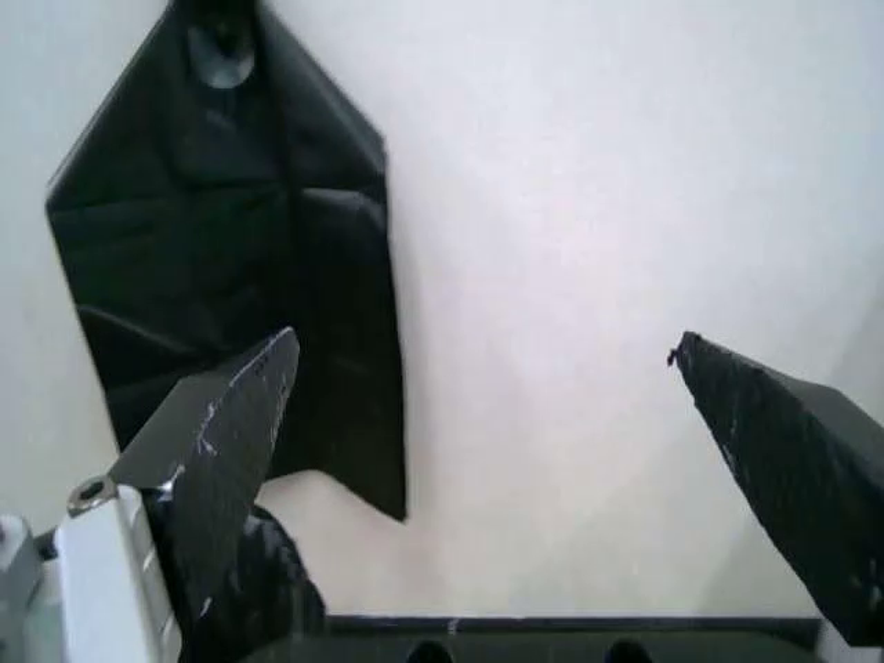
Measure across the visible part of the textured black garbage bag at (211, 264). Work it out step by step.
Actual size ≈ 26.9 cm
Opposite edges: (68, 276), (387, 251)
Size in the image = √((387 − 68)² + (276 − 251)²) = 320 px
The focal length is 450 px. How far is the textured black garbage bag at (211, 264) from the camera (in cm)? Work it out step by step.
Depth = focal length × actual size ÷ size in the image = 450 × 26.9 ÷ 320 = 37.8 cm
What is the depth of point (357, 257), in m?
0.367
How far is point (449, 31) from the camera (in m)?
0.365
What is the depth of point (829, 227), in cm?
38.8
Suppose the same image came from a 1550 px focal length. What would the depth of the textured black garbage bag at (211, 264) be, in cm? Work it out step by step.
Depth = focal length × actual size ÷ size in the image = 1550 × 26.9 ÷ 320 = 130.3 cm
